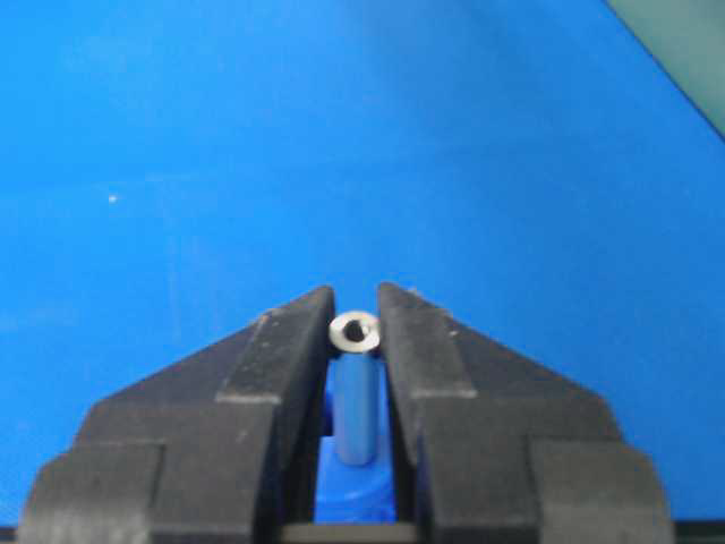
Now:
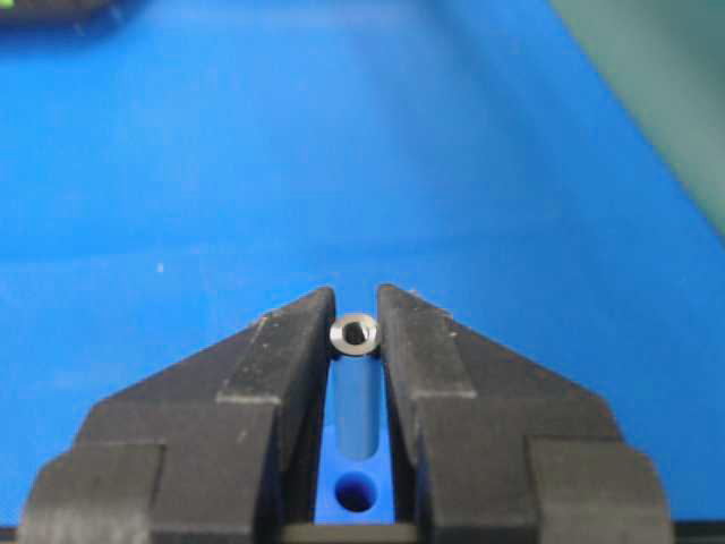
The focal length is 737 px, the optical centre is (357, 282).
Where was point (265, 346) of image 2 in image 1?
on the gripper
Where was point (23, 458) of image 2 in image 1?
out of view
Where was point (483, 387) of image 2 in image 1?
on the gripper
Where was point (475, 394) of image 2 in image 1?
on the gripper
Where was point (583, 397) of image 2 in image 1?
on the gripper
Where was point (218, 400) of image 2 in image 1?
on the gripper
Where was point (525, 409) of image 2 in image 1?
on the gripper
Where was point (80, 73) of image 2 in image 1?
out of view
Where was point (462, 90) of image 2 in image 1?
out of view
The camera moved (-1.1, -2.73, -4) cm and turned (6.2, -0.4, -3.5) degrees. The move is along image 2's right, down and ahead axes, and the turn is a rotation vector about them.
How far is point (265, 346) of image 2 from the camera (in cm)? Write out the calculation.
Same point in image 1: it moves with the camera, so can't triangulate
Estimated depth ~ 12.0 cm
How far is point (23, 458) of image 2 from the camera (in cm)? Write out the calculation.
Same point in image 1: out of view, so can't triangulate
Estimated depth ~ 28.8 cm
